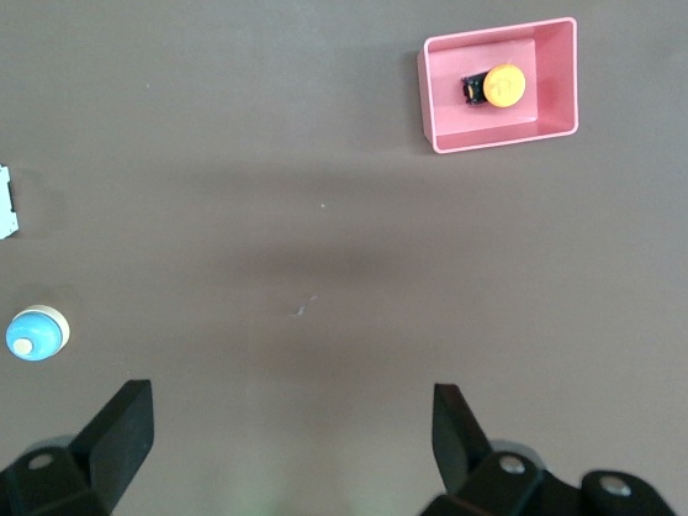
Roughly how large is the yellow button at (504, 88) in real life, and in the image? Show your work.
Physical size ≈ 3.8 cm
Opposite edges: (504, 64), (504, 106)
Size in the image = 106 − 64 = 42 px
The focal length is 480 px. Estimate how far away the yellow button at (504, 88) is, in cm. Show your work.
Distance = focal length × physical size / size in the image = 480 × 3.8 / 42 = 43.4 cm
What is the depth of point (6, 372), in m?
0.592
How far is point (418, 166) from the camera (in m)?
0.543
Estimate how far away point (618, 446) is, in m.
0.647
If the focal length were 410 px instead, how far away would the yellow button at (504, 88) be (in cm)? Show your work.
Distance = focal length × physical size / size in the image = 410 × 3.8 / 42 = 37.1 cm
